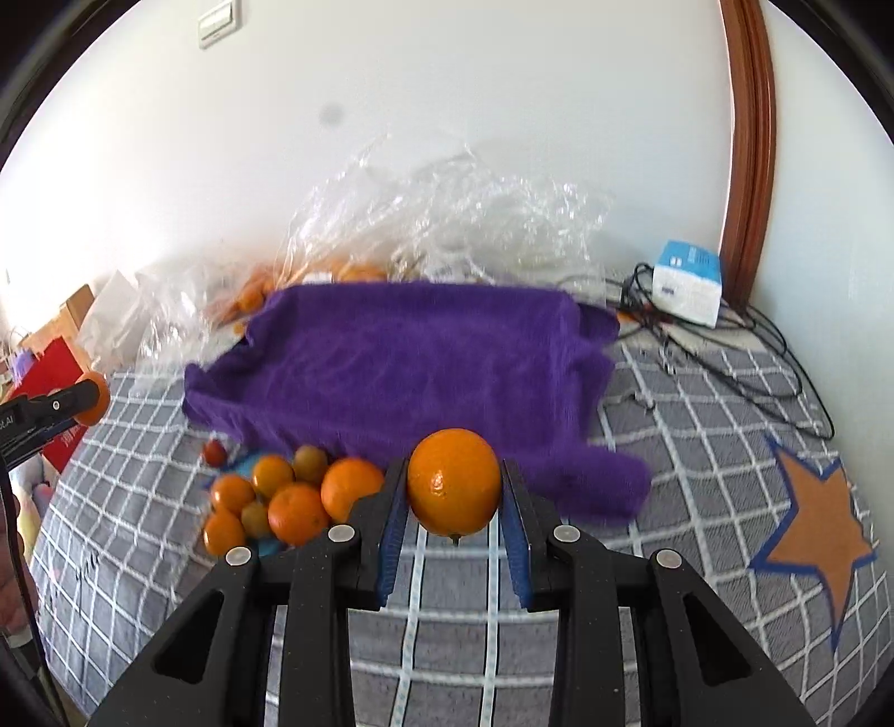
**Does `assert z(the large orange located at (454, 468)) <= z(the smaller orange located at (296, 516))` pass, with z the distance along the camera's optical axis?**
Yes.

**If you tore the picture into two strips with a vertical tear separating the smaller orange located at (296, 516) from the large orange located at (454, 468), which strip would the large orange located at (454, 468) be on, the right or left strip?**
Right.

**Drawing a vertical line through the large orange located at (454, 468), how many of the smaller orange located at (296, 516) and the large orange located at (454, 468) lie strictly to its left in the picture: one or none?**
One.

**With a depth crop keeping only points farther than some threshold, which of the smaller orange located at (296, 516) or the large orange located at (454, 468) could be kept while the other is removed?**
The smaller orange.

